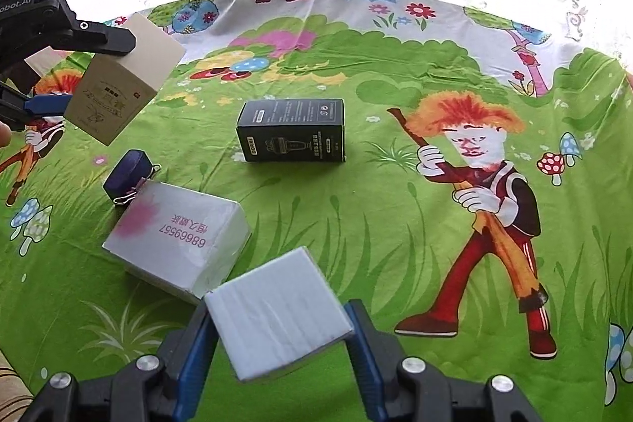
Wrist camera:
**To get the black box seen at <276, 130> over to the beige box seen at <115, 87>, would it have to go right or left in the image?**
left

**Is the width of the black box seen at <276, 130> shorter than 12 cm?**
yes

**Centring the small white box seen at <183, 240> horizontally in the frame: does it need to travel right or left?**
right

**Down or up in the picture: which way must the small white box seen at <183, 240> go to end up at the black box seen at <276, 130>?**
up

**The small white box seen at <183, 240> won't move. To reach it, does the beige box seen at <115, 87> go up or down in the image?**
down

